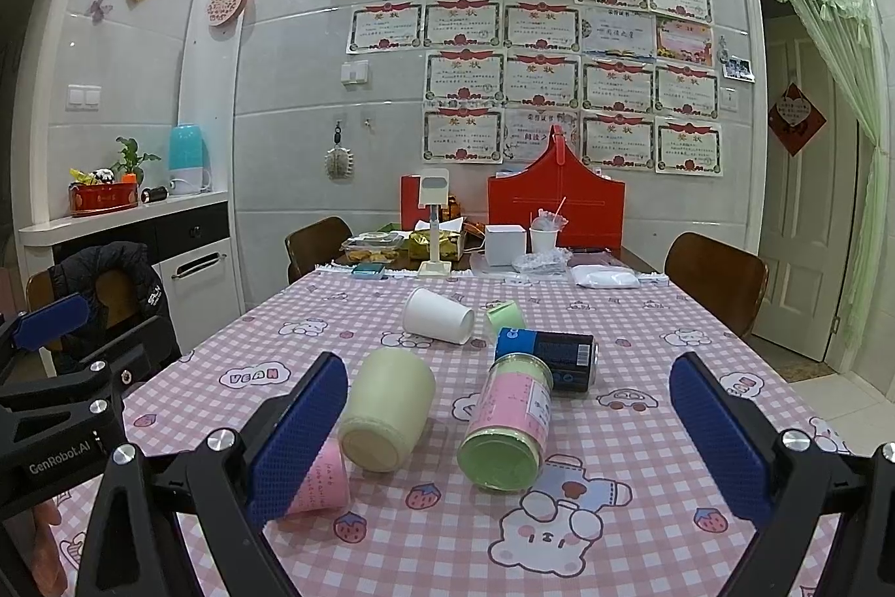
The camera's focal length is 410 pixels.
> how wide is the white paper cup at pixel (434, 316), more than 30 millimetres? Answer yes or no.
yes
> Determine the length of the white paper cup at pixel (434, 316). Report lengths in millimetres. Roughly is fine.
102
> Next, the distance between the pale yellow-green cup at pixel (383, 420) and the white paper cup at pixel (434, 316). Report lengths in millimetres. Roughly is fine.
270
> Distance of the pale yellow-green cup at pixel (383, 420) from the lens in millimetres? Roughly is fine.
285
